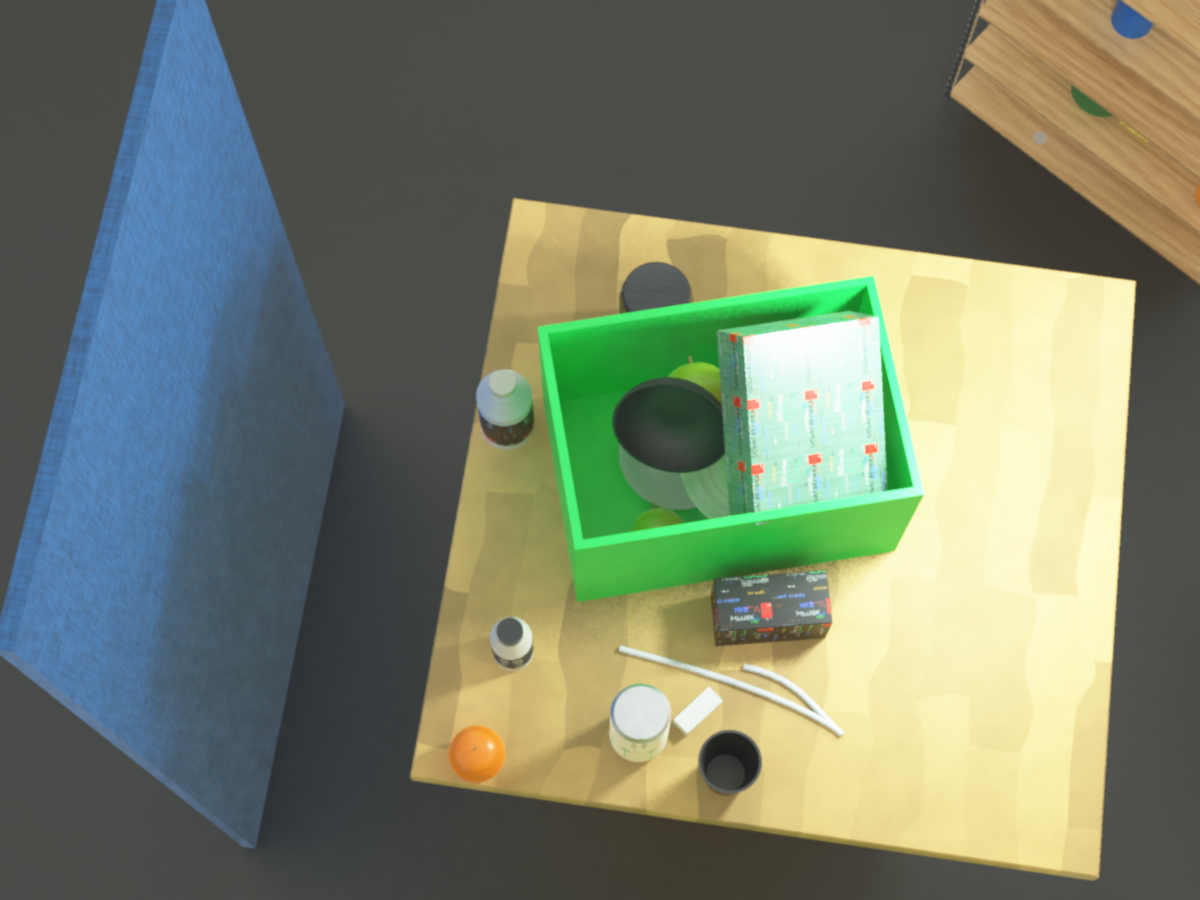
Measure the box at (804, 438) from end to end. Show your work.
True size ≈ 20.0 cm
Edges: (797, 319), (809, 503)
Size in the image = sqrt((809 - 797)^2 + (503 - 319)^2) = 184 px
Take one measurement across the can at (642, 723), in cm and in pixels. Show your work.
True size ≈ 6.4 cm
Edges: (610, 723), (669, 723)
Size in the image = 669 - 610 = 59 px
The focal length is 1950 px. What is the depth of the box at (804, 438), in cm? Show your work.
Depth = focal length * true size / size in the image = 1950 * 20.0 / 184 = 212.0 cm
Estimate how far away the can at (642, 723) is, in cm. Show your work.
Depth = focal length * true size / size in the image = 1950 * 6.4 / 59 = 211.5 cm
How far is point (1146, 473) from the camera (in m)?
3.284
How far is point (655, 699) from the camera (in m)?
2.124
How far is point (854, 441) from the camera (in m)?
2.125
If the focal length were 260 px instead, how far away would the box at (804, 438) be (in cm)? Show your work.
Depth = focal length * true size / size in the image = 260 * 20.0 / 184 = 28.3 cm
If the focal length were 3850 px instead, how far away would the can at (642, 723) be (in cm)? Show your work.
Depth = focal length * true size / size in the image = 3850 * 6.4 / 59 = 417.6 cm
